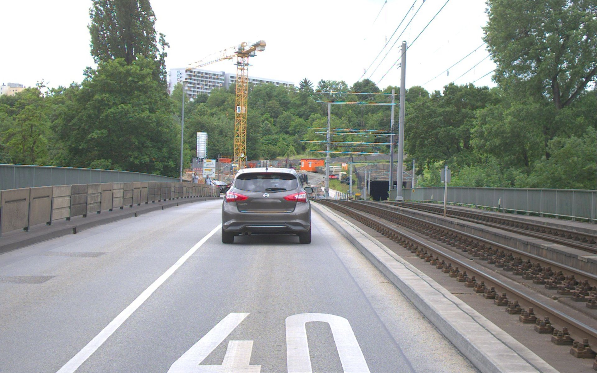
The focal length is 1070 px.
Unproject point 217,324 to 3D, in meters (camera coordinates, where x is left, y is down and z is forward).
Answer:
(0.75, 1.33, 10.10)

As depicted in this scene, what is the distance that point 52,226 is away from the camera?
73.4 feet

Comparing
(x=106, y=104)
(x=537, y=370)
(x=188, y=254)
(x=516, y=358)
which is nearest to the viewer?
(x=537, y=370)

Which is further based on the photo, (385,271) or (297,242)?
(297,242)

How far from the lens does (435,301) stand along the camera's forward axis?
36.4ft

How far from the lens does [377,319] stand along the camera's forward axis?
1060 cm

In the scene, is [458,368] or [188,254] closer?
[458,368]

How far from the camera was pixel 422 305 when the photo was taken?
11.6 m

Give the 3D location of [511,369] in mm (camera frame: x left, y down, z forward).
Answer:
(-1463, 1263, 7239)

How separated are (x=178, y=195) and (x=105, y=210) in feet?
62.7

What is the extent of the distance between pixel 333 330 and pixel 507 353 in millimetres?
2254

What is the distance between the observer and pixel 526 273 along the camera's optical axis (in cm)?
1595

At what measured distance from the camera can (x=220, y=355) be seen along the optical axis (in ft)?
27.7

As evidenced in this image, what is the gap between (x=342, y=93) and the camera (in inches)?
3119

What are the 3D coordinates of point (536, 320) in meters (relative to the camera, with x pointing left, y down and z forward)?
(-2.42, 1.38, 10.75)

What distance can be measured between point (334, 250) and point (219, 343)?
1049 centimetres

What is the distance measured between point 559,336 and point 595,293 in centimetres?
354

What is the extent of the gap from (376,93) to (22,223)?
200 ft

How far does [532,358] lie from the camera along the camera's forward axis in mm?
7806

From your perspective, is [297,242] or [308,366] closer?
[308,366]

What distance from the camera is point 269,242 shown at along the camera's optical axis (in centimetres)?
2115

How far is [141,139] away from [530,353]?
2790 inches

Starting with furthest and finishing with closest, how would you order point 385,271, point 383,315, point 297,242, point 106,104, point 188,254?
point 106,104 > point 297,242 > point 188,254 > point 385,271 > point 383,315
